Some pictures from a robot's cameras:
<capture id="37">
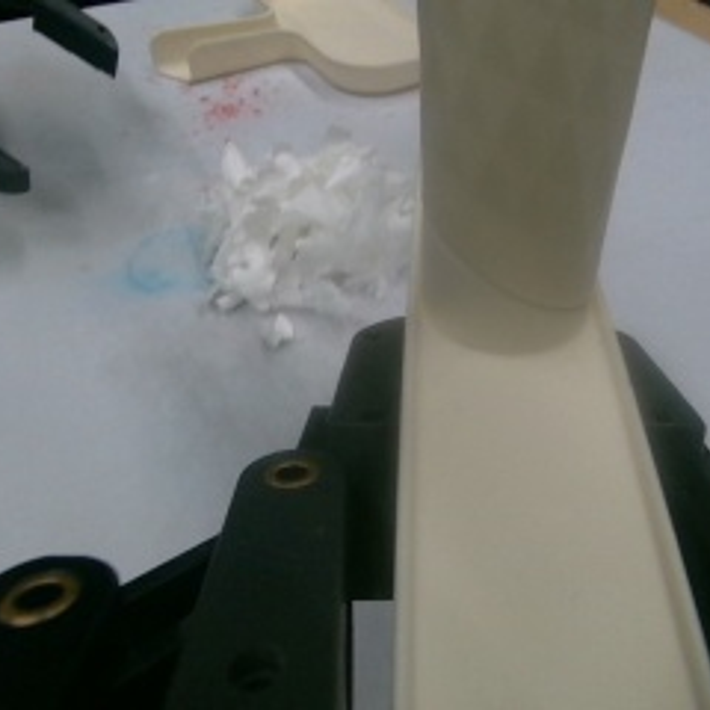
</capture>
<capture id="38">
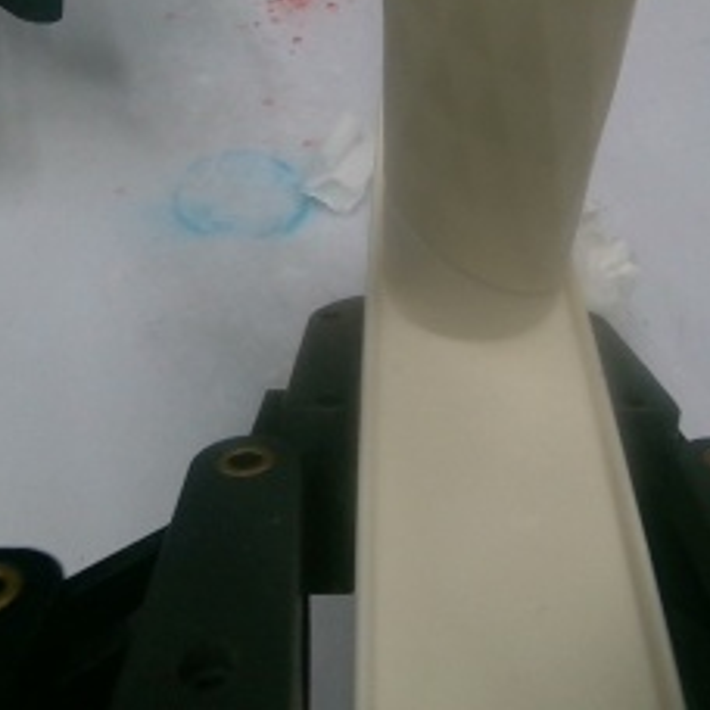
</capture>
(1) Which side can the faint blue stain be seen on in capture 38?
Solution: left
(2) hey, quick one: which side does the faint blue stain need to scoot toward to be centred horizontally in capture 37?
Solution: right
